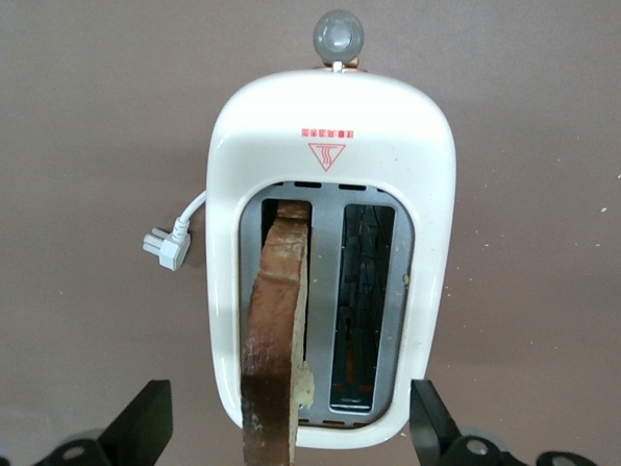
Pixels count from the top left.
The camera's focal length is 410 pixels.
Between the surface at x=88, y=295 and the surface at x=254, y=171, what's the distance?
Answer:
31.3cm
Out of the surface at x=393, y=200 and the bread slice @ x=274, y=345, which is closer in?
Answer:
the bread slice @ x=274, y=345
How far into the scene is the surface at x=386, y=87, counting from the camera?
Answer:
18.6cm
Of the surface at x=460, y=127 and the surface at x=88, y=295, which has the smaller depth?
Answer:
the surface at x=460, y=127
